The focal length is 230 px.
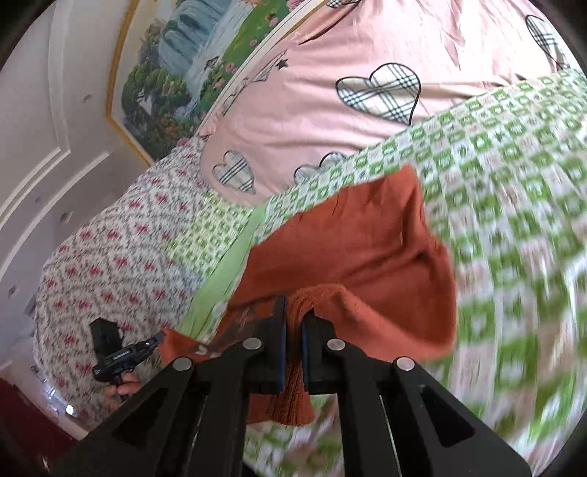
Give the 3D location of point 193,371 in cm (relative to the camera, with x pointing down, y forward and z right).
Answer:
(4.3, 6.1, -3.3)

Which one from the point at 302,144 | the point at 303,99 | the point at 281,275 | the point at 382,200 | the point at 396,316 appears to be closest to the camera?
the point at 396,316

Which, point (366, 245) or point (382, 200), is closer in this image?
point (366, 245)

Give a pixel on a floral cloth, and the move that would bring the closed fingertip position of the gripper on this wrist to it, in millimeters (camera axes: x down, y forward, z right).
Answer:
[110, 257], offset (20, 485, -649)

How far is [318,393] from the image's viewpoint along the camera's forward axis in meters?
0.065

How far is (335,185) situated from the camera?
56.3 centimetres

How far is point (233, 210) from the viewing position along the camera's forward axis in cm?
93.4

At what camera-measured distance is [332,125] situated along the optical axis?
54.1 cm

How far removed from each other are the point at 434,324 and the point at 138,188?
1.007 meters

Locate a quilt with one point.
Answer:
(514,206)

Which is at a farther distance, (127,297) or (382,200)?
(127,297)

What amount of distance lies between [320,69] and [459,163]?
0.407 metres

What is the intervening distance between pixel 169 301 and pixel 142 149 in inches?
51.45

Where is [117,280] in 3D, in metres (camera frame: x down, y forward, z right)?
(0.139, 0.615, -0.614)

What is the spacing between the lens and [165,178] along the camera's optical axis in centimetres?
81.5

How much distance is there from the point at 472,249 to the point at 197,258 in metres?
0.877

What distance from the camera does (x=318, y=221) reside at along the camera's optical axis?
490 millimetres

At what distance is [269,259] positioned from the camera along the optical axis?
51.6cm

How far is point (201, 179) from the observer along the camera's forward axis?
94.8 centimetres
